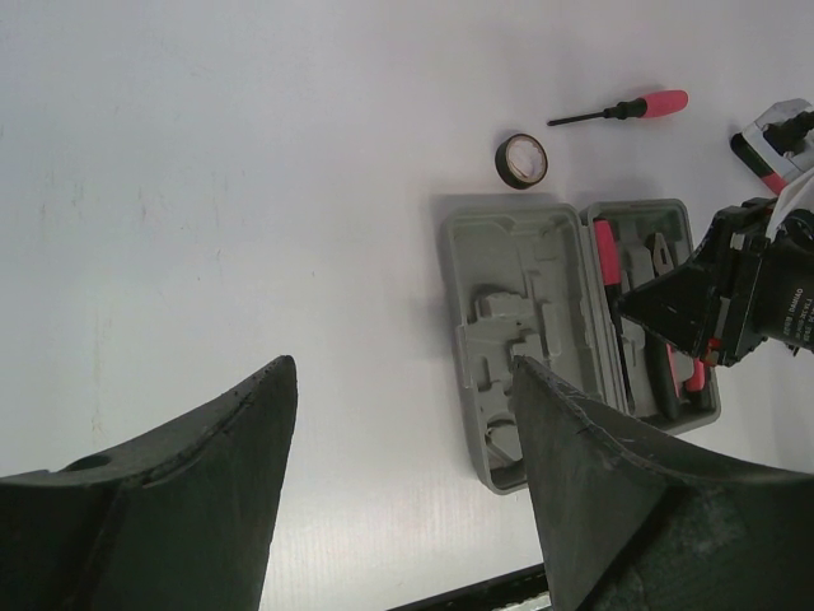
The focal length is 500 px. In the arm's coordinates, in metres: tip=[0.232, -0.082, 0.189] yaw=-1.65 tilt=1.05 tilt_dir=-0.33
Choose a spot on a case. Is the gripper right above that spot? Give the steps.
Case: pixel (522, 320)
Spot straight below the gripper: (293, 369)
Gap right in the image ≈ 0.166 m
Gap up in the image ≈ 0.035 m
Image right, in the arm's axes = (cos(yaw), sin(yaw)) = (cos(-1.65), sin(-1.65)) = (-0.079, -0.997)
Image up, in the arm's axes = (-sin(yaw), cos(yaw)) = (0.997, -0.079)
Move = gap right × image right + gap up × image up = 0.166 × (-0.079, -0.997) + 0.035 × (0.997, -0.079) = (0.022, -0.168) m
Goal = tip + move = (0.232, -0.082) + (0.022, -0.168) = (0.254, -0.250) m
Distance to move = √(0.022² + (-0.168)²) = 0.169 m
Lined up (within 0.02 m)? 0.169 ≥ 0.02, so no
